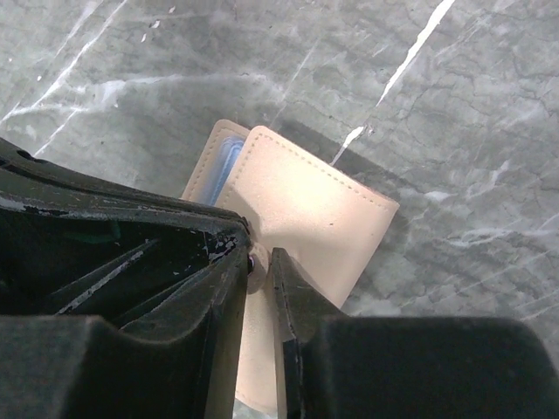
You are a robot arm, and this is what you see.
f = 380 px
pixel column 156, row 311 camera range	8 cm.
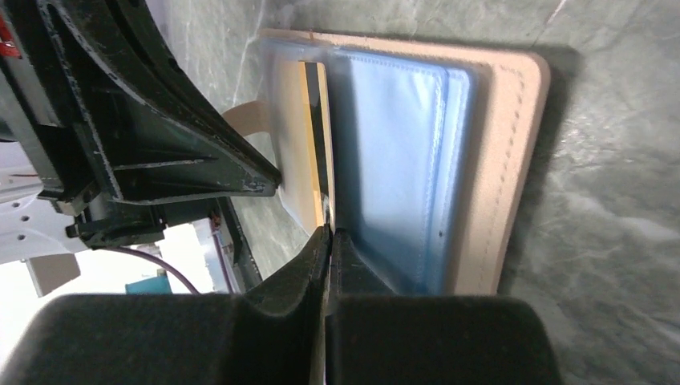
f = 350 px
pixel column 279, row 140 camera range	19 cm.
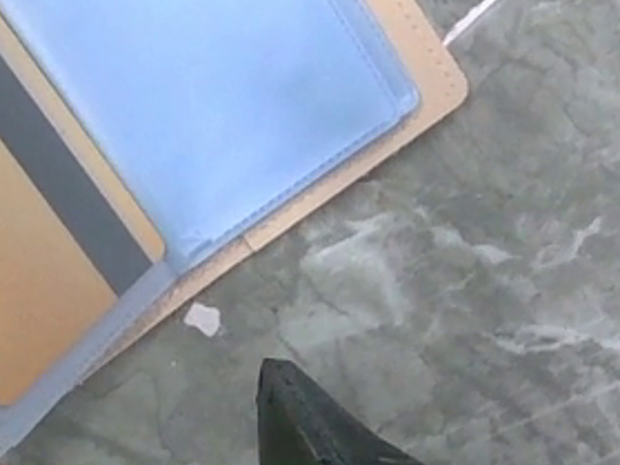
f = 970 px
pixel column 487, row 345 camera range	22 cm.
